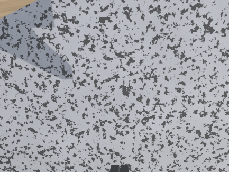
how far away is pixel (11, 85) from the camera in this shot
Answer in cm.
18.3 centimetres
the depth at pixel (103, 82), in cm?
17.3 centimetres
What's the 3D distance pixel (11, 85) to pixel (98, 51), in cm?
8.0 centimetres
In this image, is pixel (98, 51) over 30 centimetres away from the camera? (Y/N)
N
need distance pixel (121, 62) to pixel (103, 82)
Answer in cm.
2.3 centimetres
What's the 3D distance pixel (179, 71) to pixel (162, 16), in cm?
4.5 centimetres
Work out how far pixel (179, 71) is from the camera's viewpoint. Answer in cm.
16.4 centimetres
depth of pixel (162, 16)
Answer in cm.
15.2 centimetres
